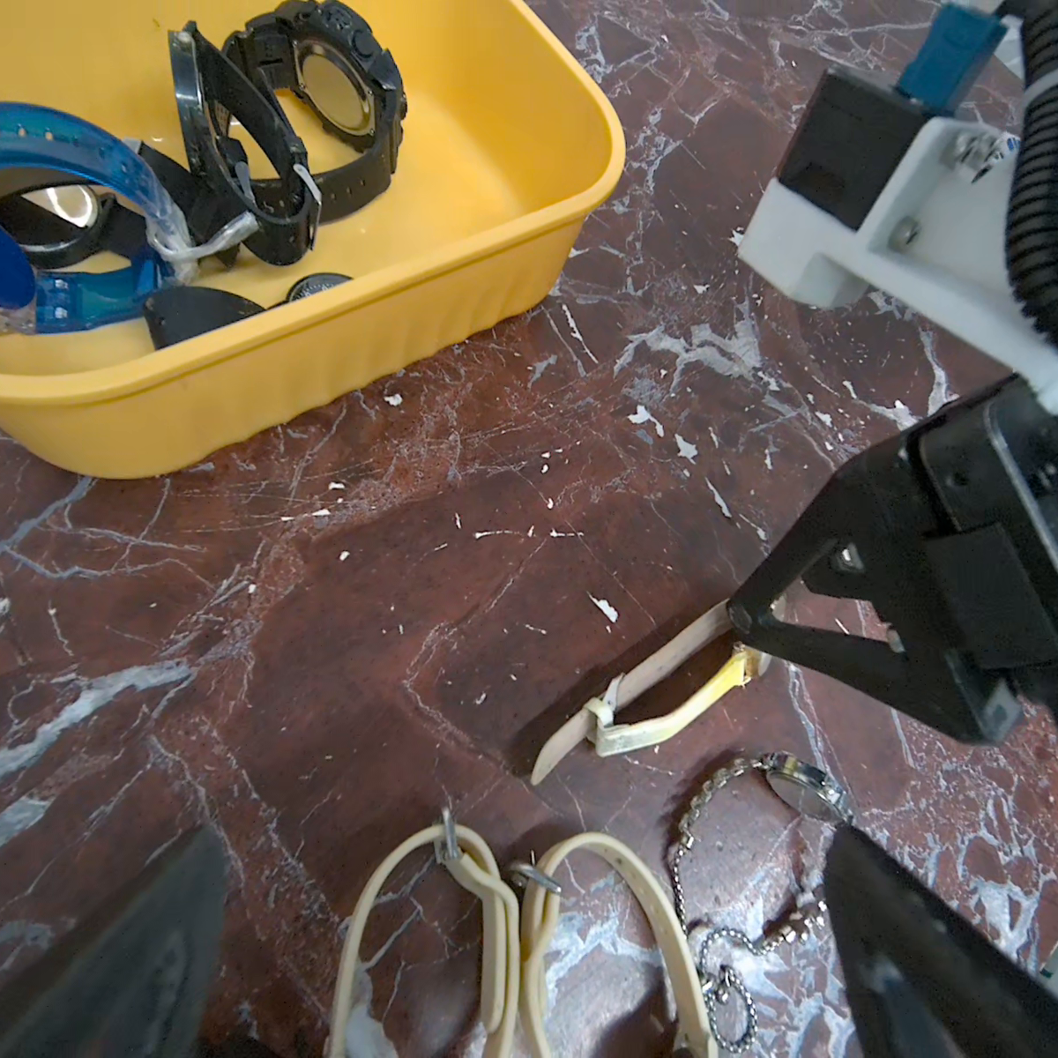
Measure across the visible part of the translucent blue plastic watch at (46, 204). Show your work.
Physical size: about 7.1 cm
Endpoints: (27, 332), (61, 112)
Apparent size = sqrt((61 - 27)^2 + (332 - 112)^2) = 223 px
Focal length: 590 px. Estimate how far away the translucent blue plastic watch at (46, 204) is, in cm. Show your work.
Distance = focal length * physical size / apparent size = 590 * 7.1 / 223 = 18.8 cm
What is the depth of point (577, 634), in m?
0.218
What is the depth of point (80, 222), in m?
0.220
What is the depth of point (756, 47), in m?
0.417
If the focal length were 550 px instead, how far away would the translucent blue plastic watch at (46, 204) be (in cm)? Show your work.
Distance = focal length * physical size / apparent size = 550 * 7.1 / 223 = 17.5 cm
